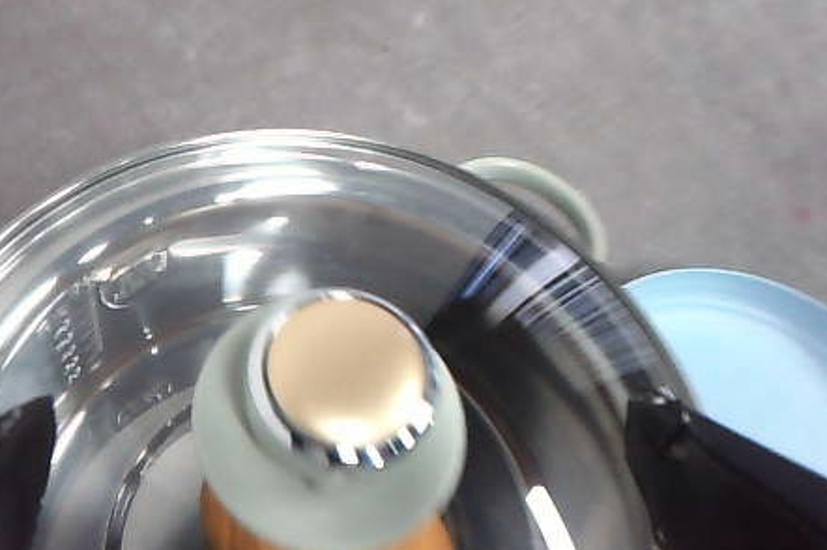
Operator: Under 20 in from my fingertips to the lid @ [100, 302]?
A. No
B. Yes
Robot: B.
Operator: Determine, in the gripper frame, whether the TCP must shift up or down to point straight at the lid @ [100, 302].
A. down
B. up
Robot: A.
